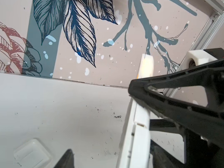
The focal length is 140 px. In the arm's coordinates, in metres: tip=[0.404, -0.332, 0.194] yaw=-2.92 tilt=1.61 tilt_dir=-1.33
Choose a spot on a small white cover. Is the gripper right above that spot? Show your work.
Small white cover: at (32, 156)
Spot straight below the gripper: (111, 155)
Offset right in the image ~ -0.071 m
Offset up in the image ~ 0.100 m
Image right, in the arm's axes = (cos(yaw), sin(yaw)) = (cos(-2.92), sin(-2.92)) = (-0.976, -0.220)
Image up, in the arm's axes = (-sin(yaw), cos(yaw)) = (0.220, -0.976)
Move = offset right * image right + offset up * image up = -0.071 * (-0.976, -0.220) + 0.100 * (0.220, -0.976) = (0.091, -0.082) m
Goal = tip + move = (0.404, -0.332) + (0.091, -0.082) = (0.495, -0.414) m
Distance to move = sqrt(0.091**2 + (-0.082)**2) = 0.122 m
Lined up (within 0.02 m)? 0.122 >= 0.02, so no
